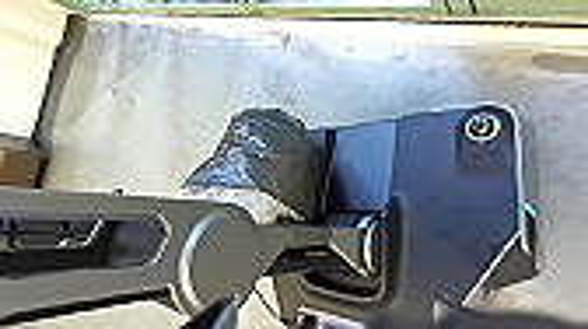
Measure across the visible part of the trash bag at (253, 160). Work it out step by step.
Actual span ≈ 22.2 cm
Endpoints: (218, 148), (317, 182)
Span in the image = √((317 - 218)² + (182 - 148)²) = 105 px
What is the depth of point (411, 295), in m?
0.588
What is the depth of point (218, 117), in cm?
152.5
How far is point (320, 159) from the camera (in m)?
0.811
